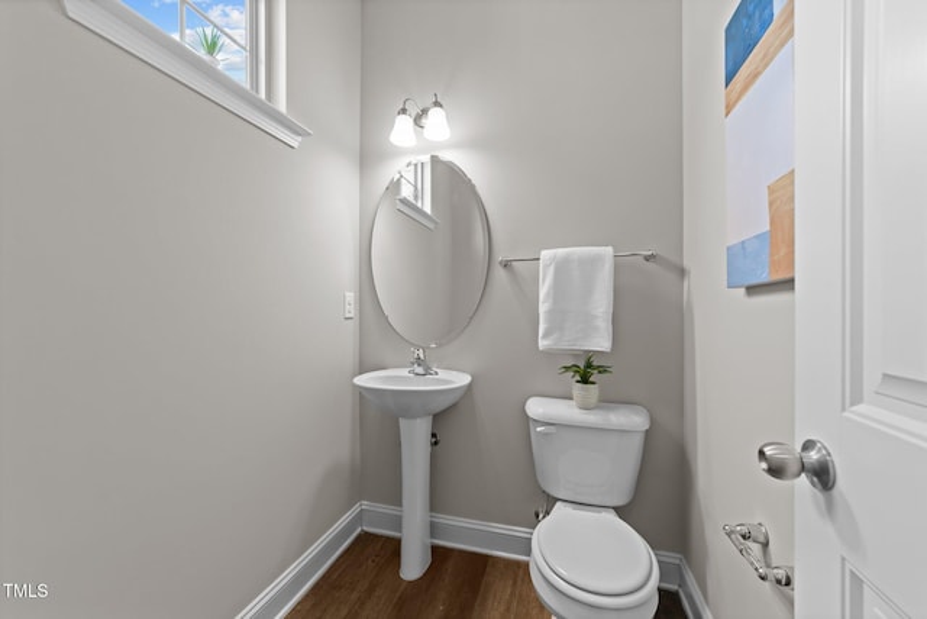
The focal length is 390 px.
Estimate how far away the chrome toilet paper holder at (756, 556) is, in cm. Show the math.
Endpoints: (739, 522), (788, 589)
True size ~ 17.0 cm
Size in pixels = sqrt((788 - 739)**2 + (589 - 522)**2) = 83 px
Distance = focal length * true size / size in pixels = 390 * 17.0 / 83 = 79.9 cm
